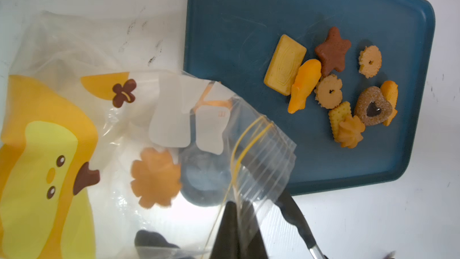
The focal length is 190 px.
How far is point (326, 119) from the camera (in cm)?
25.6
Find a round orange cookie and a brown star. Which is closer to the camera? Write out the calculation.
Round orange cookie: pixel (370, 55), depth ~ 25.5 cm
Brown star: pixel (330, 51), depth ~ 21.9 cm
Comparison: 21.9 < 25.5
Closer: brown star
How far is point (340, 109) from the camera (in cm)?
24.8
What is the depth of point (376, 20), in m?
0.264
